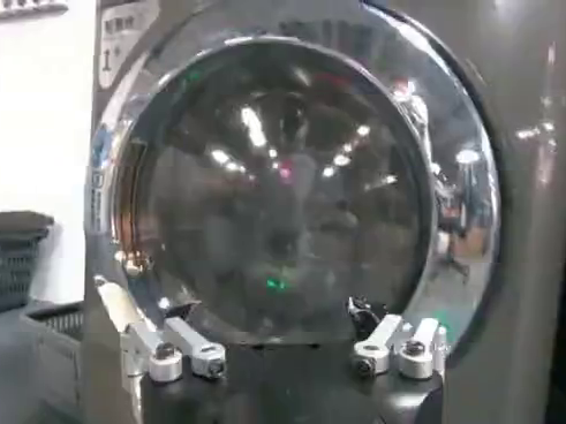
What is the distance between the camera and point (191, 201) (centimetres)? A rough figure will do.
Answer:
About 57 cm
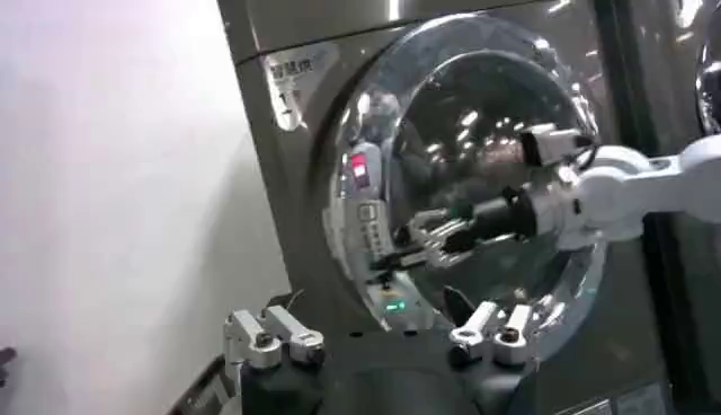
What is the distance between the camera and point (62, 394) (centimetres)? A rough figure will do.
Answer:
About 126 cm
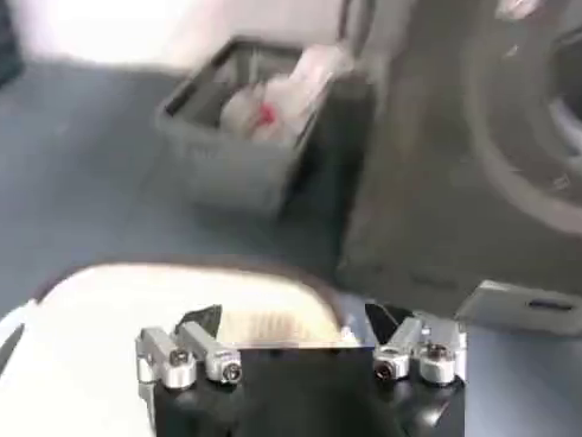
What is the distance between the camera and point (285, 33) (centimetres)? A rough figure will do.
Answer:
About 114 cm
